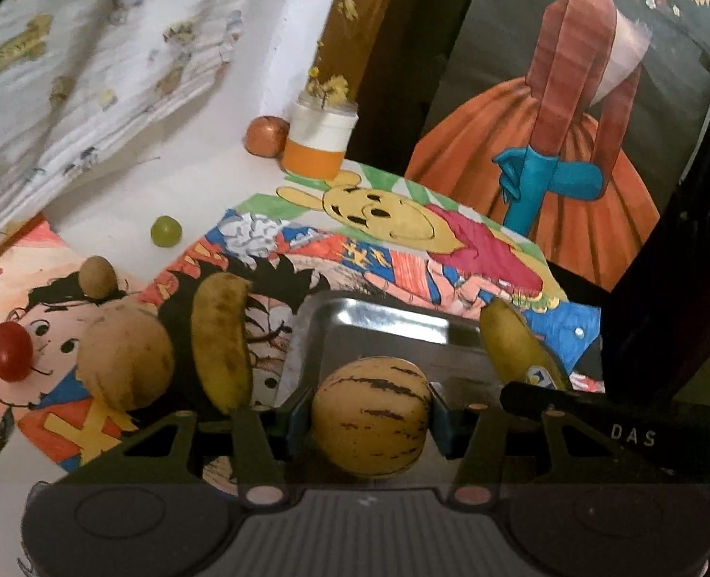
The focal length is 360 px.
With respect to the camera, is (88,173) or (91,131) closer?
(91,131)

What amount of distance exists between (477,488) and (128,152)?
38.5 cm

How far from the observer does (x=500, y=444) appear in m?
0.075

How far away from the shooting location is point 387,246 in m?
0.321

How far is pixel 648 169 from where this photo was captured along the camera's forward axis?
56.8cm

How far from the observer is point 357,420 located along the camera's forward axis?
11.6cm

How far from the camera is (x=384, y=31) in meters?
0.446

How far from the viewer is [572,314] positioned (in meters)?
0.300

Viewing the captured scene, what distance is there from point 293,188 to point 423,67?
17.11 inches

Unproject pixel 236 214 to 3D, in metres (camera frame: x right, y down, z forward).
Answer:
(-0.112, -0.071, 0.318)

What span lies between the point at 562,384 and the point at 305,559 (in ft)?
0.626

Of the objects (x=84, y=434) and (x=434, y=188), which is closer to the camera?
(x=84, y=434)

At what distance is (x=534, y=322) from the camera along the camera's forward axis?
0.953ft

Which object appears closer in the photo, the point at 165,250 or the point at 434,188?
the point at 165,250

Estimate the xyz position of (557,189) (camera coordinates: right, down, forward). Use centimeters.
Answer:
(43.7, -22.1, 66.4)

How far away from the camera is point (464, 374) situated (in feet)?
0.768

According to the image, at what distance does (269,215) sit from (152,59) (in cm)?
19.7

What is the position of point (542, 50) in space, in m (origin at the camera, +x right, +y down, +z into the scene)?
(0.366, -0.486, 0.519)

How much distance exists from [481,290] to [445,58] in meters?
0.548

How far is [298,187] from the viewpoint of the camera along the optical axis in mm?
420

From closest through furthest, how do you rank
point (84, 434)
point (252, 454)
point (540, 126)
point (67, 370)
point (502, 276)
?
1. point (252, 454)
2. point (84, 434)
3. point (67, 370)
4. point (502, 276)
5. point (540, 126)

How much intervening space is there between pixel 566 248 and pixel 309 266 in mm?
692

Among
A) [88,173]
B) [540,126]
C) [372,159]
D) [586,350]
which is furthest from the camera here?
[372,159]
